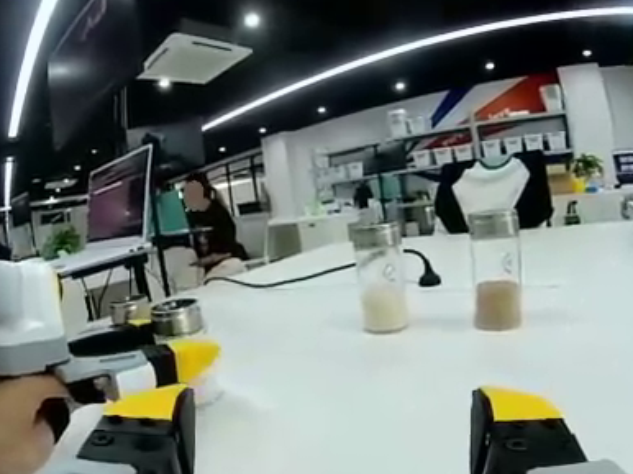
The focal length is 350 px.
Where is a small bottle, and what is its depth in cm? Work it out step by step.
Position in the image: (377, 241)
Endpoints: (374, 225), (384, 331)
Apparent size = √((384 − 374)² + (331 − 225)²) = 106 px
True size ≈ 12.0 cm
Distance from the camera = focal length × true size ÷ apparent size = 350 × 12.0 ÷ 106 = 39.6 cm
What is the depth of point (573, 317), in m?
0.308
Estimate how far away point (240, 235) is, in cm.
262.9
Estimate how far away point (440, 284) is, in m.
0.536
